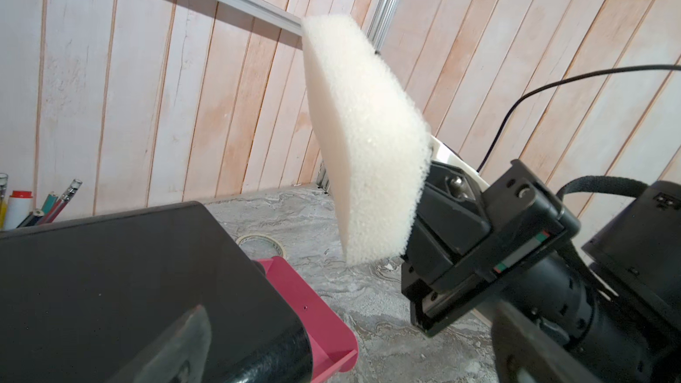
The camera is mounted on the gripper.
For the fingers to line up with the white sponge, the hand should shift 6 mm to the right.
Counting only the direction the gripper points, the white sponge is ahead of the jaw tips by 24 mm.
